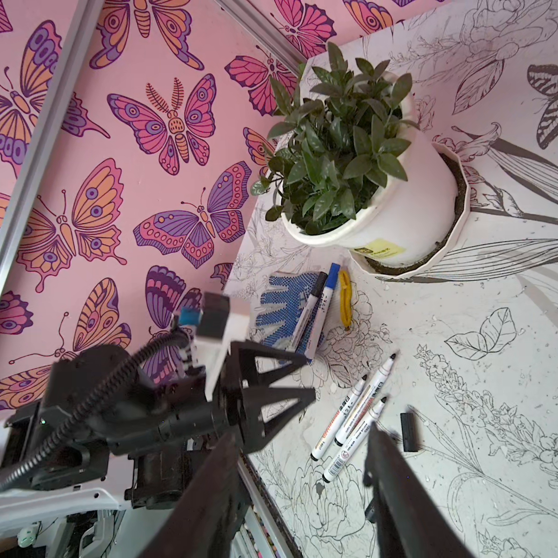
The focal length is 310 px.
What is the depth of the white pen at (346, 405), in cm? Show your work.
True span ≈ 12.8 cm
Opposite edges: (313, 459), (367, 374)
Span in pixels = sqrt((367 - 313)^2 + (459 - 374)^2) = 101 px
Distance from the camera = focal length * true span / span in pixels = 310 * 12.8 / 101 = 39.3 cm
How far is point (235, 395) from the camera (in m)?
0.305
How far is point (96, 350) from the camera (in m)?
0.271
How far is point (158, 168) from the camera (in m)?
0.659
